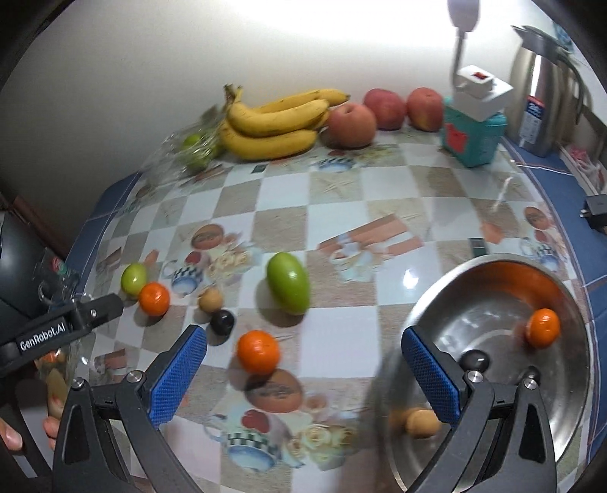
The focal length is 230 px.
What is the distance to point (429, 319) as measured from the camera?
15.6 centimetres

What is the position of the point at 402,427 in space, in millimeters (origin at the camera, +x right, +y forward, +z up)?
(74, 127, -123)

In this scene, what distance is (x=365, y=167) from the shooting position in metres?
0.28

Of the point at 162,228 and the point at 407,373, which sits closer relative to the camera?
the point at 407,373

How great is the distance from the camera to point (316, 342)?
0.19 metres

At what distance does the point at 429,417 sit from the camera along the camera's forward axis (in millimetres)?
120

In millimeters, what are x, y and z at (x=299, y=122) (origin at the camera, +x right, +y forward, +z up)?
(-5, 298, 203)

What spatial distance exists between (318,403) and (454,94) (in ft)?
1.18

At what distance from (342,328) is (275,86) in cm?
43.0

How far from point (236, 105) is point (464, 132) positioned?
35.0 centimetres

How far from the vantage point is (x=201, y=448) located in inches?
5.92

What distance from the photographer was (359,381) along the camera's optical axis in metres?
0.16

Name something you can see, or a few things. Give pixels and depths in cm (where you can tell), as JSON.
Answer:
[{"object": "teal box", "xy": [474, 140], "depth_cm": 21.2}, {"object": "dark round fruit", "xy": [222, 321], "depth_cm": 19.8}, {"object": "steel bowl", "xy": [493, 271], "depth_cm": 15.5}, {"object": "thermos", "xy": [543, 87]}, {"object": "oval green fruit", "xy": [288, 283], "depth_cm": 18.9}, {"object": "brown fruit", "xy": [419, 421], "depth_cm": 12.0}]

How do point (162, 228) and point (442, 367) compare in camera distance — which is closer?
point (442, 367)

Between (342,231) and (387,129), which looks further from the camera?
(387,129)

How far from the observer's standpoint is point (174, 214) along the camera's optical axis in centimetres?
33.0

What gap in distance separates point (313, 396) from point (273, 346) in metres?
0.05

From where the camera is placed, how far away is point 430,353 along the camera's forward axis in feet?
0.27
